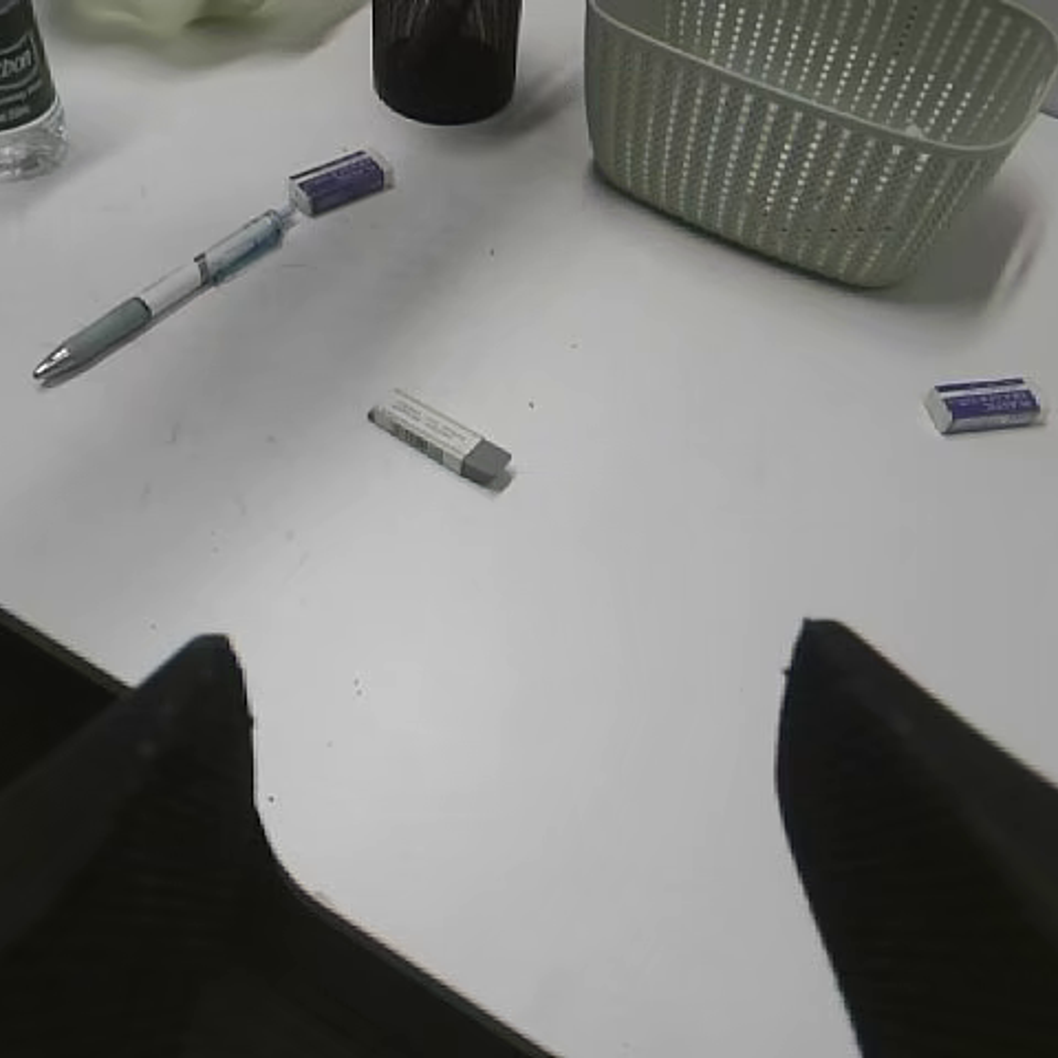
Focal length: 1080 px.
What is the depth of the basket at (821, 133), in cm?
48.5
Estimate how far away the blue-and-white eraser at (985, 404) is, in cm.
46.3
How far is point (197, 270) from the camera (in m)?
0.482
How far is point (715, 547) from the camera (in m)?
0.417
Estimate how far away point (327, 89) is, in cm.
58.3
